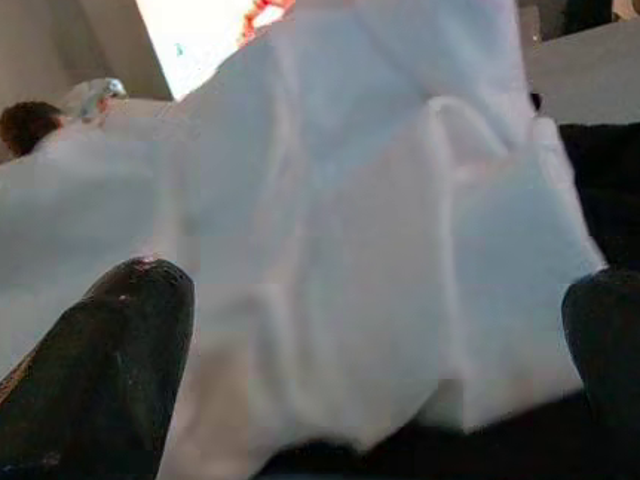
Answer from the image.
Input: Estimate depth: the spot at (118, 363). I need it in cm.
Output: 7.1 centimetres or so.
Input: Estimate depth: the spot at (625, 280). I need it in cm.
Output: 8.7 centimetres or so.
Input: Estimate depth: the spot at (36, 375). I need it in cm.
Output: 6.5 centimetres or so.
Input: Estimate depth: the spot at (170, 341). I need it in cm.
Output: 9.0 centimetres or so.
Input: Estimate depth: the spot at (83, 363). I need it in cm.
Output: 6.8 centimetres or so.
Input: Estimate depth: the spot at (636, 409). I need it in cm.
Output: 7.8 centimetres or so.
